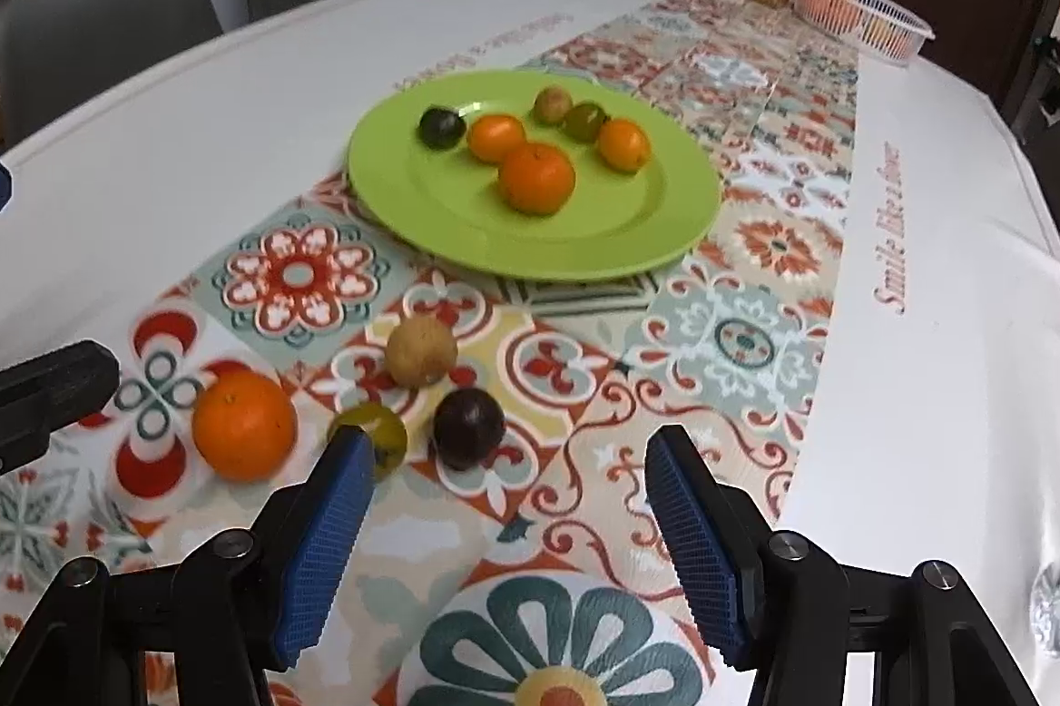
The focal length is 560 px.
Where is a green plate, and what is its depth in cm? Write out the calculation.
Pixel: (620, 226)
Endpoints: (349, 145), (717, 206)
Size in the image = sqrt((717 - 349)^2 + (206 - 145)^2) = 373 px
Physical size ≈ 21.3 cm
Depth = focal length * physical size / size in the image = 560 * 21.3 / 373 = 32.0 cm
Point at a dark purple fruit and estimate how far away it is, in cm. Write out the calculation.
Pixel: (468, 422)
Endpoints: (437, 455), (494, 399)
Size in the image = sqrt((494 - 437)^2 + (455 - 399)^2) = 80 px
Physical size ≈ 2.9 cm
Depth = focal length * physical size / size in the image = 560 * 2.9 / 80 = 20.3 cm
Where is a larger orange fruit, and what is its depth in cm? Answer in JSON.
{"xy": [241, 422], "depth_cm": 16.9}
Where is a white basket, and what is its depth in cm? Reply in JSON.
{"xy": [831, 4], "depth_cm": 71.5}
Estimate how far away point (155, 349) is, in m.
0.22
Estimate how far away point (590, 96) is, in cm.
38.6
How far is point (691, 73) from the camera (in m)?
0.49
